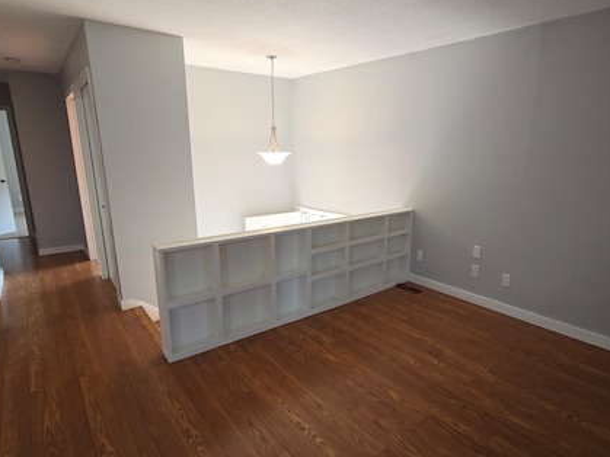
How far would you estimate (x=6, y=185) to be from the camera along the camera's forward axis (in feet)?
24.1

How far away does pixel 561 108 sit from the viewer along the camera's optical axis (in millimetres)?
2716

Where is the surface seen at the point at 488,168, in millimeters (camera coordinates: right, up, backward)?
(1731, 560, -3239)

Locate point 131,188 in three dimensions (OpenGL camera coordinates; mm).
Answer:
(-1545, 353, -3433)

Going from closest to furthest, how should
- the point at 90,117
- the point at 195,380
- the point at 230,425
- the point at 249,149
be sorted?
the point at 230,425 → the point at 195,380 → the point at 90,117 → the point at 249,149

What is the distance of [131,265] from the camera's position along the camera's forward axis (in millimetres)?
3496

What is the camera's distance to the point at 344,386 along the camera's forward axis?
2.31 meters

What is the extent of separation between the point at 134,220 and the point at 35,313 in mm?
1272

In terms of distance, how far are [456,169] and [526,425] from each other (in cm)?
237

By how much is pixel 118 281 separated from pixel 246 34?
102 inches

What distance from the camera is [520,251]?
10.1 ft

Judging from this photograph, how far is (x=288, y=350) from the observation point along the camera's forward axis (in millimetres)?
2764

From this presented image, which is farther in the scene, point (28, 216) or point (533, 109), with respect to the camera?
point (28, 216)

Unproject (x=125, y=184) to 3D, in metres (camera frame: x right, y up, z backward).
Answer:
(-1.58, 0.39, -3.40)

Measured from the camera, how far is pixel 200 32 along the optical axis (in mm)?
3414

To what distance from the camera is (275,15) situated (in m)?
2.89

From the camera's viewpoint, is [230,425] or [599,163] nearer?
[230,425]

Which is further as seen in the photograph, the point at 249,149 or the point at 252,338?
the point at 249,149

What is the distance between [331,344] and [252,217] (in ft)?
10.8

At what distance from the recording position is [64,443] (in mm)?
1944

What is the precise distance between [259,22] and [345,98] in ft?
6.26

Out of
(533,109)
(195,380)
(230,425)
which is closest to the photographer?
(230,425)

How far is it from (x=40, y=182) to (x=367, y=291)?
4951mm
